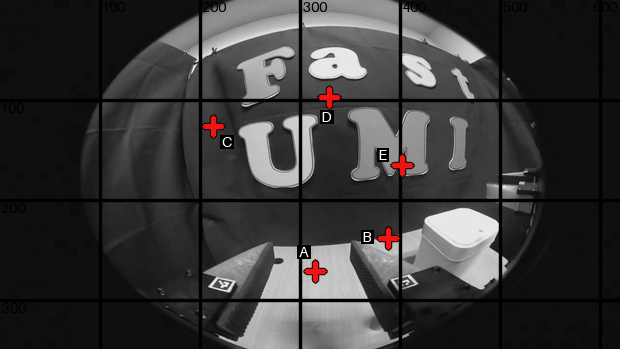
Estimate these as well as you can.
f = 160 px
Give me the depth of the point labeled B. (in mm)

~620 millimetres

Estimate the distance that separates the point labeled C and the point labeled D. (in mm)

~517 millimetres

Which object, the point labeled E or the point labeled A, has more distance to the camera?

The point labeled E

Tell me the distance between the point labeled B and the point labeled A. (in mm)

~392 millimetres

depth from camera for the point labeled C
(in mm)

~562 millimetres

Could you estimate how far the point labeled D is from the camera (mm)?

~531 millimetres

